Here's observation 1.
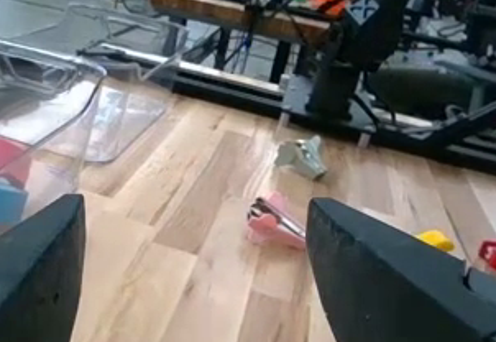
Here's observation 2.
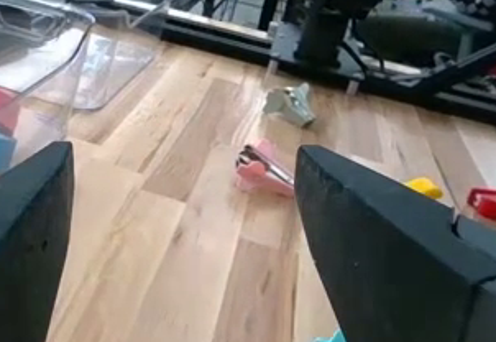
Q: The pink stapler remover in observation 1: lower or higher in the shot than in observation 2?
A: lower
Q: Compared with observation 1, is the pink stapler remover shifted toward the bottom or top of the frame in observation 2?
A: top
